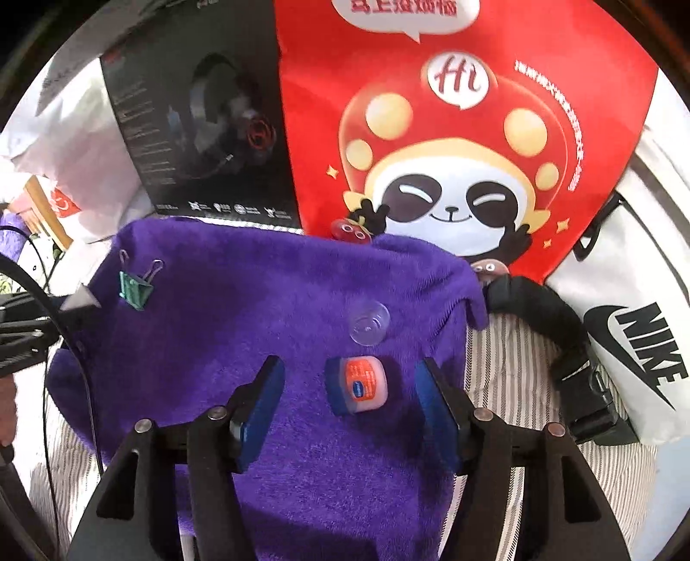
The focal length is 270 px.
Input: Work out how far the spot at pixel (218, 196) is from the camera's viewpoint.
A) 42 centimeters B) 23 centimeters C) 79 centimeters
Output: B
Input: What distance separates the spot at pixel (342, 401) from the camera?
A) 14 centimeters B) 28 centimeters C) 54 centimeters D) 106 centimeters
Output: A
Input: Where along the depth axis is the spot at pixel (387, 388), counting from the camera?
A) 9 centimeters B) 5 centimeters C) 29 centimeters D) 16 centimeters
Output: D
